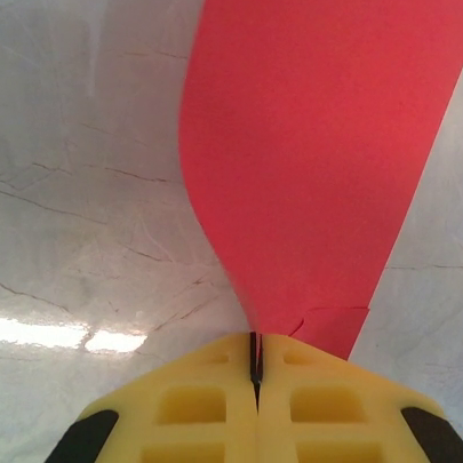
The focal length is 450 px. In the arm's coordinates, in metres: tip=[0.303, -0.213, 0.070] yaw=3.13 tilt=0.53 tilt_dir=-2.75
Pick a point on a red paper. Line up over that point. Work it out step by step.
Red paper: at (335, 33)
Spot straight below the gripper: (176, 268)
Gap right in the picture ≈ 0.054 m
Gap up in the picture ≈ 0.069 m
Picture right, in the arm's axes = (cos(yaw), sin(yaw)) = (cos(3.13), sin(3.13)) = (-1.000, 0.012)
Picture up, in the arm's axes = (-sin(yaw), cos(yaw)) = (-0.012, -1.000)
Move = gap right * picture right + gap up * picture up = 0.054 * (-1.000, 0.012) + 0.069 * (-0.012, -1.000) = (-0.055, -0.068) m
New position = tip + move = (0.303, -0.213) + (-0.055, -0.068) = (0.248, -0.281) m
Distance to move = sqrt((-0.055)^2 + (-0.068)^2) = 0.087 m
Lined up already (within 0.02 m)? 0.087 >= 0.02, so no
